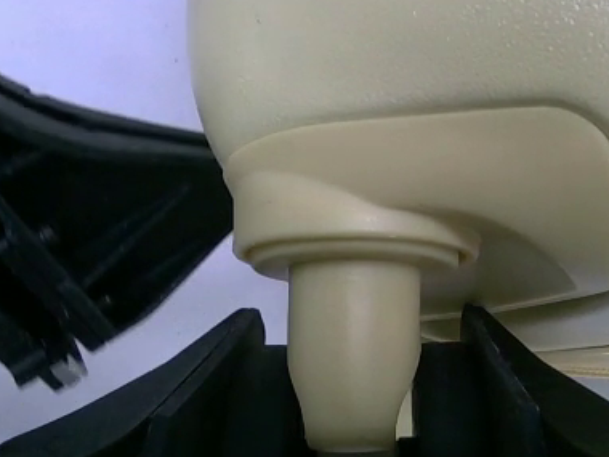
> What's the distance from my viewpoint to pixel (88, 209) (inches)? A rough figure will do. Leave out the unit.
8
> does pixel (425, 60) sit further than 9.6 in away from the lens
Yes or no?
no
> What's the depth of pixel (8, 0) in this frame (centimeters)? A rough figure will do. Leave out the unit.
45
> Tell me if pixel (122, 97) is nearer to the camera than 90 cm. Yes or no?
yes
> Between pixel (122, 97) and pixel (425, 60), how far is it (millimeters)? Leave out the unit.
330
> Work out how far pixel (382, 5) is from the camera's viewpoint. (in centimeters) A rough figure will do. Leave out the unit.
10
